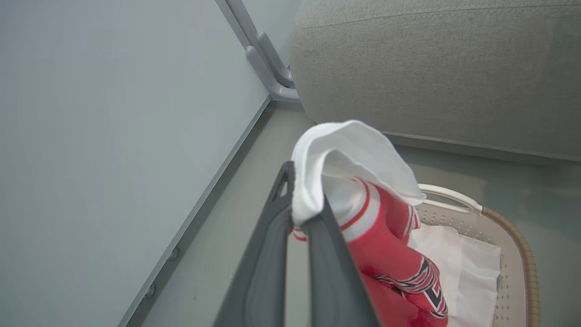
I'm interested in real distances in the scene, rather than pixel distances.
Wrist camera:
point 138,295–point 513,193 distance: 85 cm
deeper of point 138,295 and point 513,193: Point 138,295
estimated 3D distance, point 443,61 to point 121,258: 70 cm
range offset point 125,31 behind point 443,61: 11 cm
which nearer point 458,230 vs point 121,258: Point 458,230
